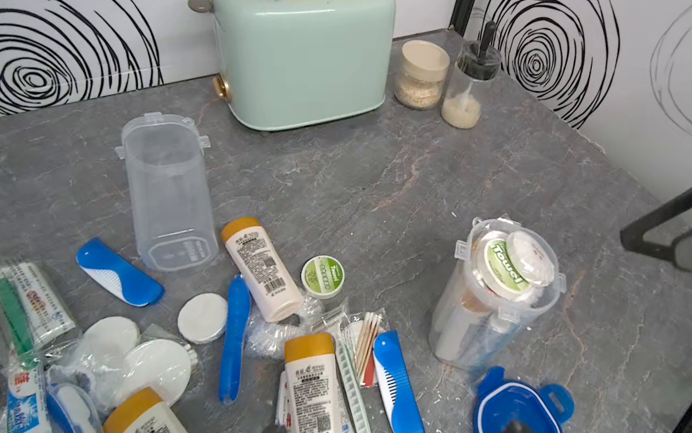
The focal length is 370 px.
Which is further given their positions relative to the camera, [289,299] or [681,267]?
[289,299]

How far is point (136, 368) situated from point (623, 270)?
1.844 ft

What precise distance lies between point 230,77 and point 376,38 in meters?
0.192

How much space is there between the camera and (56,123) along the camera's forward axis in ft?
1.720

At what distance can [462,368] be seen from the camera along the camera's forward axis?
36.3 centimetres

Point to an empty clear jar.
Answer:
(169,200)

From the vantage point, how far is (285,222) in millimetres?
460

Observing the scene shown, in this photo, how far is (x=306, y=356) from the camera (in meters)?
0.325

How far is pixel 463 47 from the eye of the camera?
538 millimetres

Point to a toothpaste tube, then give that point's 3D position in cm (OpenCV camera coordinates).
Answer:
[29, 414], at (-23.0, 13.7, 30.4)

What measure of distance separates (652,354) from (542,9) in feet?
1.954

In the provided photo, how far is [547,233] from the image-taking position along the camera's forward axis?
0.483m

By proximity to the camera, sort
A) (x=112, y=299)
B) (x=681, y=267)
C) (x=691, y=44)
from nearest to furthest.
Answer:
(x=681, y=267)
(x=112, y=299)
(x=691, y=44)

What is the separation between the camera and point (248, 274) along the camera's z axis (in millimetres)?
389

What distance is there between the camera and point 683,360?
1.257 feet

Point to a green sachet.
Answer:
[15, 313]

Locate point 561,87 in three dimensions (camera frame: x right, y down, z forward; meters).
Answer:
(0.424, -0.237, 0.688)

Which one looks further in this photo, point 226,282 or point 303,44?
point 303,44

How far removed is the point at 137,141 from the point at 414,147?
1.154 ft

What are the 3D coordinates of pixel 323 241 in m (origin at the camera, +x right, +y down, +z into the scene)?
(-0.024, 0.028, 0.449)
